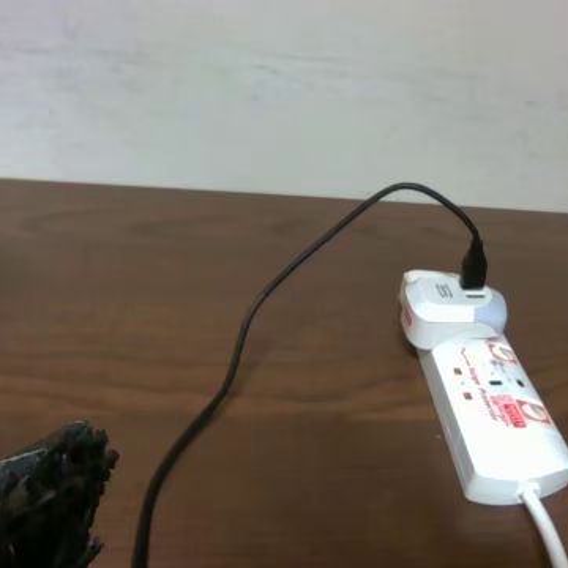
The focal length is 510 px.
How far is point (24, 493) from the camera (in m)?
0.077
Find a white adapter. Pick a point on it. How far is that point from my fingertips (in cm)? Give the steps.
Where the fingertips would meet: pixel (346, 469), depth ≈ 9.5 cm
White adapter: pixel (511, 455), depth ≈ 27.7 cm
Forward = object depth − fingertip depth = 27.7 − 9.5 = 18.2 cm
Right of the fingertips ≈ 9.0 cm
Down from the fingertips ≈ 5.9 cm
Straight-line distance = √(forward² + right² + down²) = √(18.2² + 9.0² + 5.9²) = 21.1 cm
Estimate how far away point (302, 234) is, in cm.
52.9
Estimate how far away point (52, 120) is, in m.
0.546
